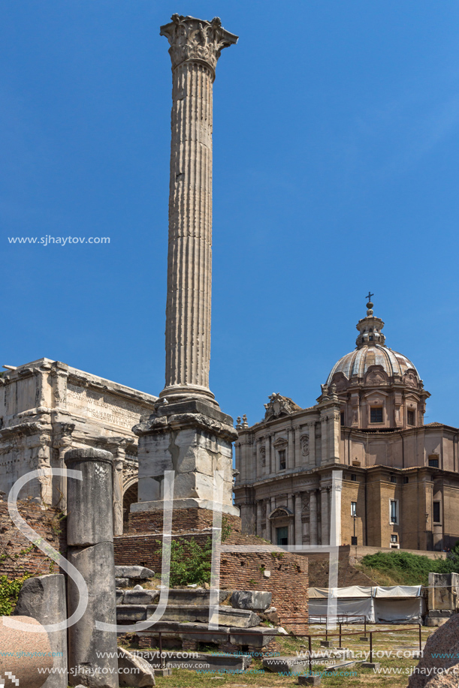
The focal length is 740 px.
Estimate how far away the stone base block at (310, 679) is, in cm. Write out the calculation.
Opposite edges: (297, 680), (321, 680)
True span ~ 29.8 cm
Apparent span = 321 - 297 = 24 px
Distance = focal length * true span / apparent span = 740 * 29.8 / 24 = 918.8 cm
